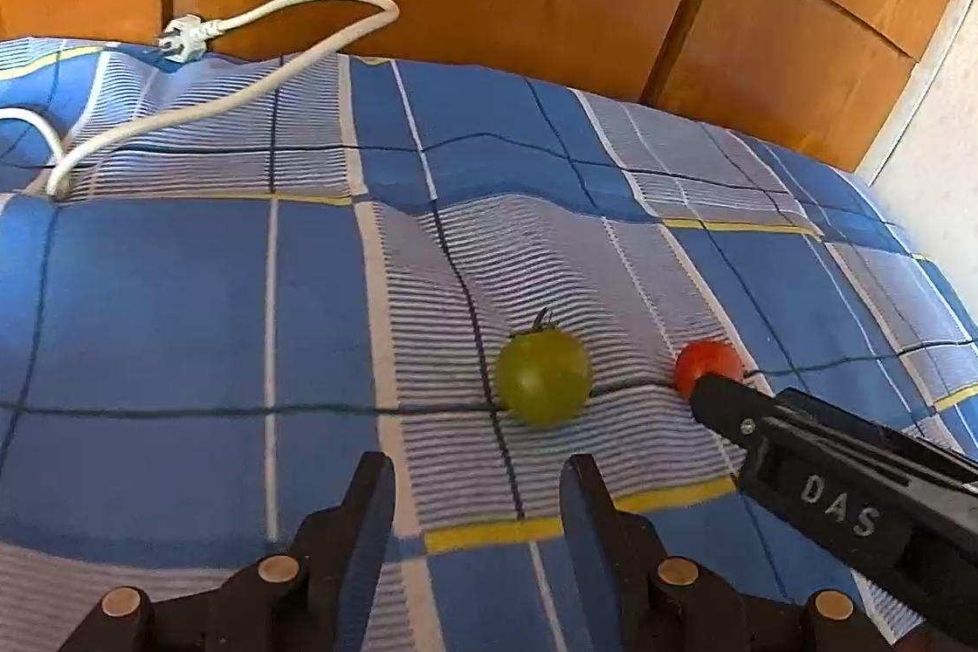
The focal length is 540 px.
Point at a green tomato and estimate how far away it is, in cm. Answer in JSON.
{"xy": [545, 366], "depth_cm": 17.2}
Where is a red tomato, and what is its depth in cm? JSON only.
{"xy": [699, 358], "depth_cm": 20.3}
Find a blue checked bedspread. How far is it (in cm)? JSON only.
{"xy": [132, 378], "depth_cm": 15.4}
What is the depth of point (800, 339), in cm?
25.6
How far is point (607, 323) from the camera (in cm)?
22.4
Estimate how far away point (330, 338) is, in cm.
18.5
